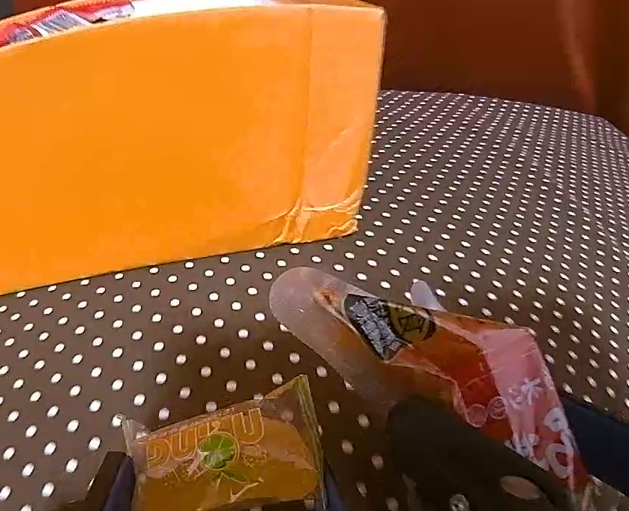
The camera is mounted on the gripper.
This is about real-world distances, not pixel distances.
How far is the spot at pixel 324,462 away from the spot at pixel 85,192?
My estimate is 15.1 cm.

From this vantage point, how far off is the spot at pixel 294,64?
The depth is 18.2 cm.

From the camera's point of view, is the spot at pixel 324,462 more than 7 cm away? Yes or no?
Yes

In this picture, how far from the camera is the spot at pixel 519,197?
Roughly 31.6 cm from the viewpoint.

